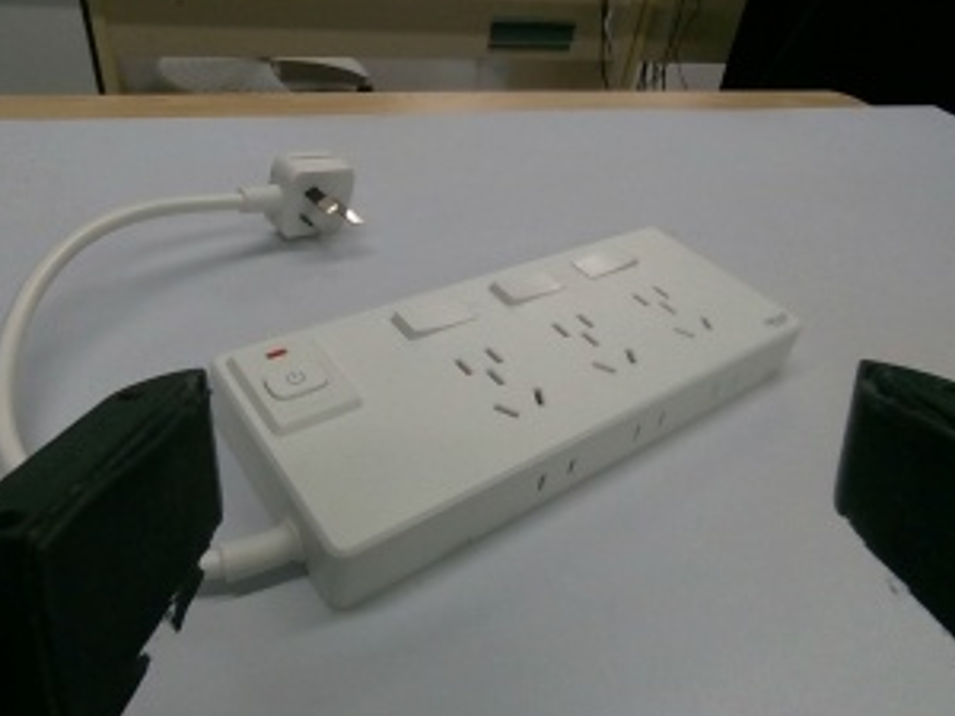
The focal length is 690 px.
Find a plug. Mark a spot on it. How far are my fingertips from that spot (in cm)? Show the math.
Where the fingertips would meet: pixel (514, 399), depth ~ 11.4 cm
Plug: pixel (313, 176), depth ~ 30.5 cm
Ahead = object depth - fingertip depth = 30.5 - 11.4 = 19.1 cm
Right of the fingertips ~ -7.2 cm
Down from the fingertips ~ -8.6 cm
Total distance = sqrt(ahead**2 + right**2 + down**2) = sqrt(19.1**2 + (-7.2)**2 + (-8.6)**2) = 22.1 cm
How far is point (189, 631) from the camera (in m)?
0.176
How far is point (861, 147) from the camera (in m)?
0.529
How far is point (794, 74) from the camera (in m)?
1.376
